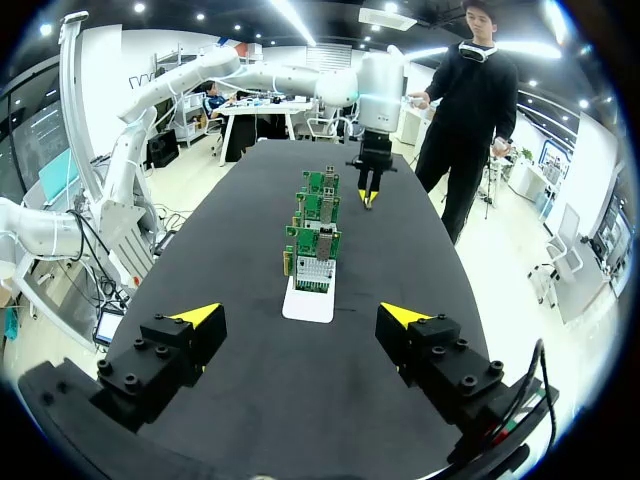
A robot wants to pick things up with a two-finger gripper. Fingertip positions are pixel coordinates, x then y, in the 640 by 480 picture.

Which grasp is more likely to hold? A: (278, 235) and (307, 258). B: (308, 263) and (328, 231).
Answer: B

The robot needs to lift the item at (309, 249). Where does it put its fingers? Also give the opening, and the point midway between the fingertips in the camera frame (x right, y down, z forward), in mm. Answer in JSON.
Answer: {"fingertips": [[281, 232], [345, 259]], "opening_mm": 89, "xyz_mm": [4, 14, 256]}

